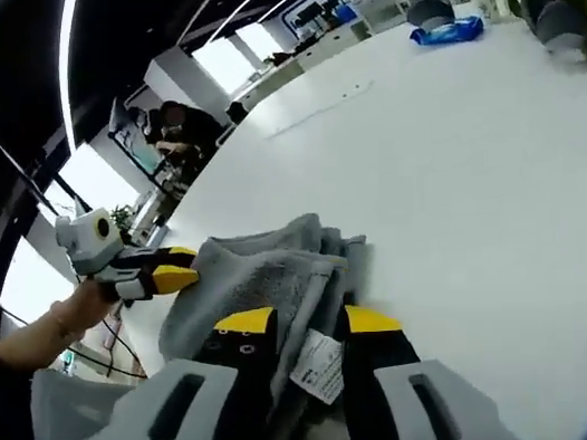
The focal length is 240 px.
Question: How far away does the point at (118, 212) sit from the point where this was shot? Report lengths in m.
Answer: ~2.509 m

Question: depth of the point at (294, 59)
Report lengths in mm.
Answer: ~2390 mm

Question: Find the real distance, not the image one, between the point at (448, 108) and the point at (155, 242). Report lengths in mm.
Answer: ~784 mm

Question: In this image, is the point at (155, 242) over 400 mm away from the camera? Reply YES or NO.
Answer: YES

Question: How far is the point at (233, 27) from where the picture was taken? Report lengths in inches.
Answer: ~180.1 in

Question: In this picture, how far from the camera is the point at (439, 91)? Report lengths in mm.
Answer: ~232 mm

